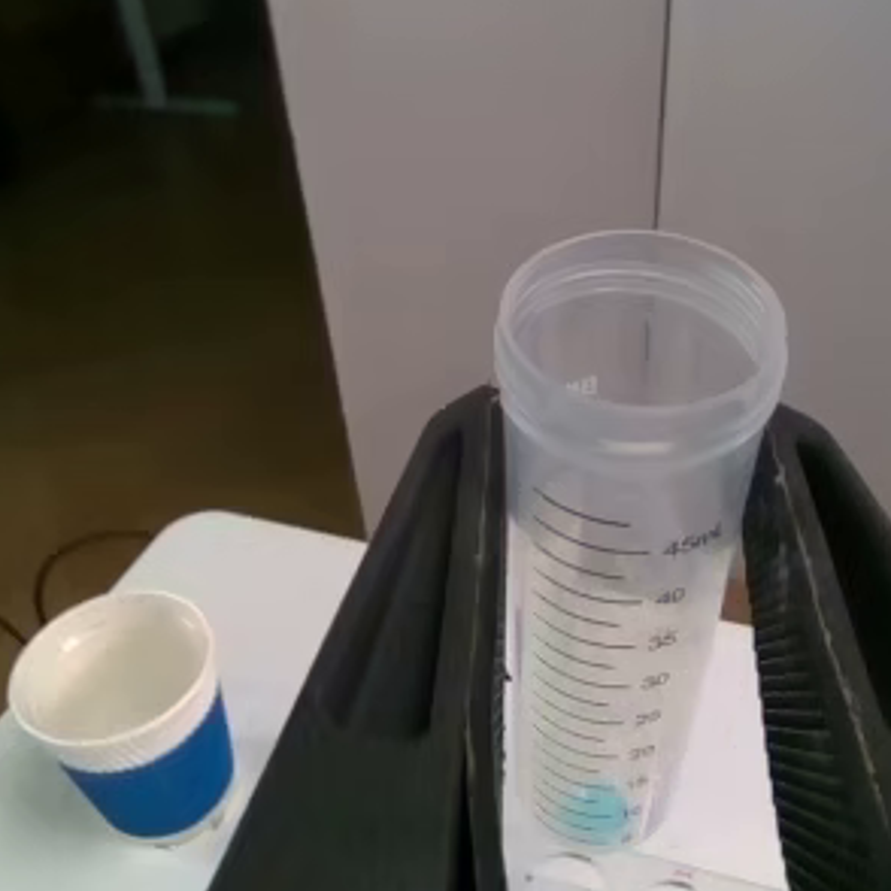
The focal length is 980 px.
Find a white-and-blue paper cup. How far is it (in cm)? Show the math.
Position in the image: (113, 677)
Endpoints: (61, 616), (223, 792)
Size in the image = √((223 - 61)² + (792 - 616)²) = 239 px
Real size ≈ 10.0 cm
Distance from the camera = focal length × real size / size in the image = 980 × 10.0 / 239 = 41.0 cm
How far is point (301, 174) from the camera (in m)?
1.04
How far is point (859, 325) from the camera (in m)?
1.17
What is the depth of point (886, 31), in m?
0.95
